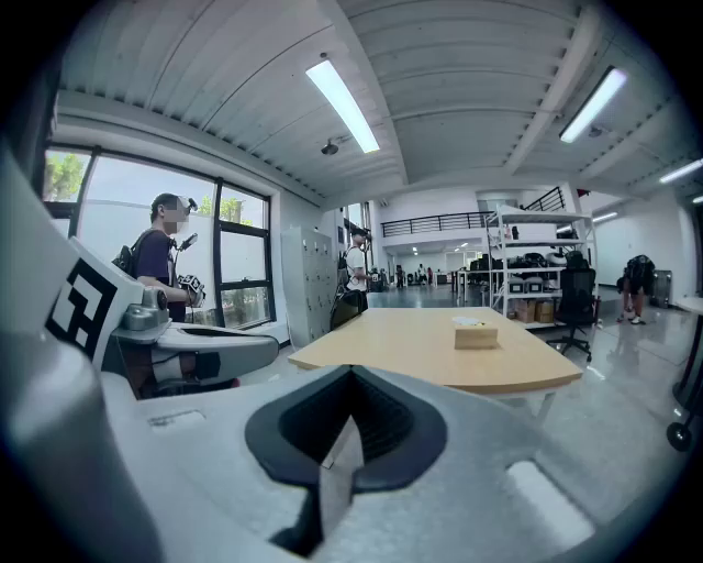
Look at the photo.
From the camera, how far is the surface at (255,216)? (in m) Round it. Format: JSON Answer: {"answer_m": 2.3}
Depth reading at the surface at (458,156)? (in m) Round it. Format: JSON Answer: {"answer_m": 2.0}
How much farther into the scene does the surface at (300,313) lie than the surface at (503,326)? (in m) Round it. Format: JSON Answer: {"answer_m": 1.7}
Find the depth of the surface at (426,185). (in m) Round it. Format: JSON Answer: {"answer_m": 2.6}
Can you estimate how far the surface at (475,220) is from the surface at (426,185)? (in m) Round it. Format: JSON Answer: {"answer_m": 2.5}
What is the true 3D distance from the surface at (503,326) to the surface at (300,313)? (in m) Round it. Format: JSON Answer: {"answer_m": 2.3}
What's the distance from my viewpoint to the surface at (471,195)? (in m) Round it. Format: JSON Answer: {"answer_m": 3.8}
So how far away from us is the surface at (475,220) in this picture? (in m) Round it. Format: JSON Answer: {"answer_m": 4.0}
